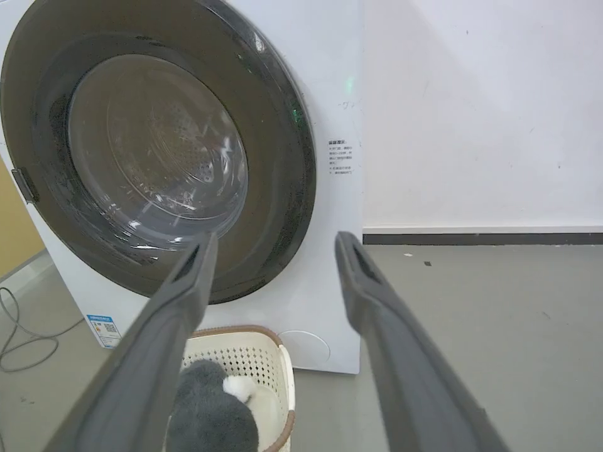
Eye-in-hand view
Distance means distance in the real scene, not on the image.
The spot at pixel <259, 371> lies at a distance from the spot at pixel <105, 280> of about 0.356 m.
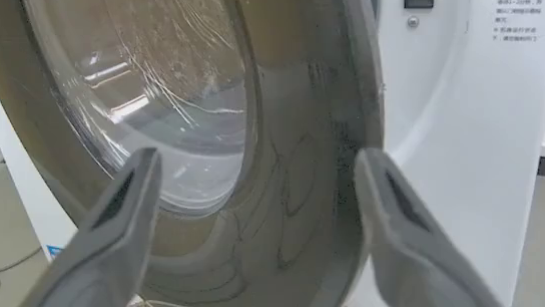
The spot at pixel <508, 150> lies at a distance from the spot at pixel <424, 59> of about 0.100 m.
